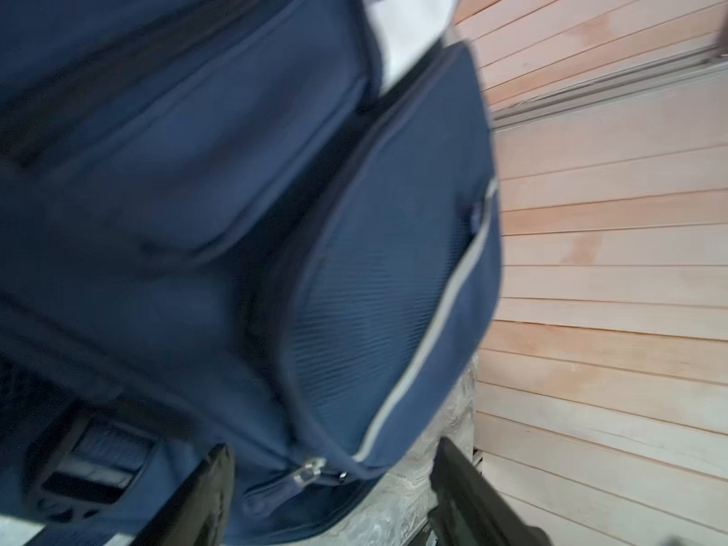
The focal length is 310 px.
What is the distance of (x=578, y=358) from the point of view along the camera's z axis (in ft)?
2.193

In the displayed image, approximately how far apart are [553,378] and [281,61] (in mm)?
773

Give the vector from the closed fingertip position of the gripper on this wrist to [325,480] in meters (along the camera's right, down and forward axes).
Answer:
(-0.010, 0.048, 0.063)

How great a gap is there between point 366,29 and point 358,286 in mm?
88

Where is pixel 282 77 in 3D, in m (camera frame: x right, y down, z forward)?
(-0.024, -0.053, 0.088)

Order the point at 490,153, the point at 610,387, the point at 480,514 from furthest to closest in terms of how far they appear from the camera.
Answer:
the point at 610,387
the point at 490,153
the point at 480,514

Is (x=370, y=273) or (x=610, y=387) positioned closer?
(x=370, y=273)

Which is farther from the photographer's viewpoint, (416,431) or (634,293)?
(634,293)

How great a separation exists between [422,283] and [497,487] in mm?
745

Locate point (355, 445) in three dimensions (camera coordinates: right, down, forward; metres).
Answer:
(-0.005, 0.074, 0.139)

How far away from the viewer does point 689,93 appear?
0.632m

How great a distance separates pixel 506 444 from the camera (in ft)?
2.318

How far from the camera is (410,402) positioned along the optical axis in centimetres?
17.2

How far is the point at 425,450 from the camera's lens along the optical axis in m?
0.438

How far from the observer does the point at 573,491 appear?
0.640 metres

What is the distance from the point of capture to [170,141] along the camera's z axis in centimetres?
6.7

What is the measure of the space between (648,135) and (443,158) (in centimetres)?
72.4

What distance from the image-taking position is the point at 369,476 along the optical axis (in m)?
0.154

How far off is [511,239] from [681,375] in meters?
0.361

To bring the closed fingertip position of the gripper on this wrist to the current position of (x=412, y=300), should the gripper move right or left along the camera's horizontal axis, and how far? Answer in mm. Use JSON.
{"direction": "right", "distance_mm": 34}

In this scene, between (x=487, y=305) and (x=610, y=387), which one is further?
(x=610, y=387)

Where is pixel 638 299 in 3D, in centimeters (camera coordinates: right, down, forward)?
(51.3, 4.8, 63.6)

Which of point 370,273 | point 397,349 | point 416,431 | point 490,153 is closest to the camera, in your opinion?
point 370,273

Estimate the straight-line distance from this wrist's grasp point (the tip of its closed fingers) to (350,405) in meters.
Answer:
0.040

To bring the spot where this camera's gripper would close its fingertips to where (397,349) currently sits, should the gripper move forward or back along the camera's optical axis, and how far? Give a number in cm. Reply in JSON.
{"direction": "forward", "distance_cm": 6.1}

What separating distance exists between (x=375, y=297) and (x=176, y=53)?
0.325 ft

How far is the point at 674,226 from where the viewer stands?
0.624 m
